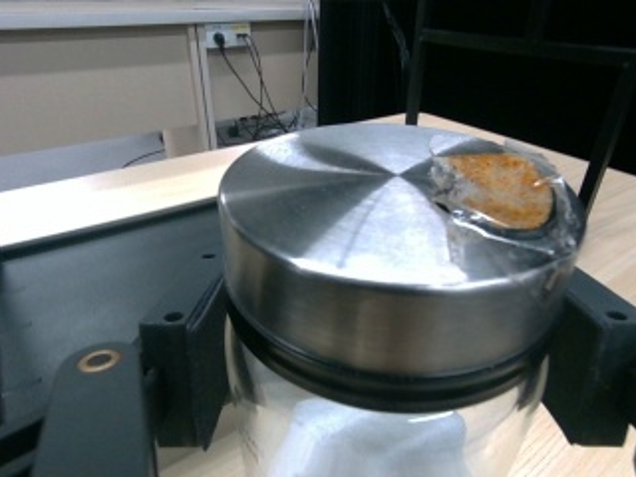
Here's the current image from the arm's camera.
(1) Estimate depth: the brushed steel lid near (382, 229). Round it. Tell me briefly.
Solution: Maybe 6 centimeters.
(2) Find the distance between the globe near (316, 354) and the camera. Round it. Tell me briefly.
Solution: No globe in view, so I can't say.
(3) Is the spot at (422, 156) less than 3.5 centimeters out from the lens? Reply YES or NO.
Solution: NO
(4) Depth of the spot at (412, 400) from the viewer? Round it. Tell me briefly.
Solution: Looks like 6 centimeters.
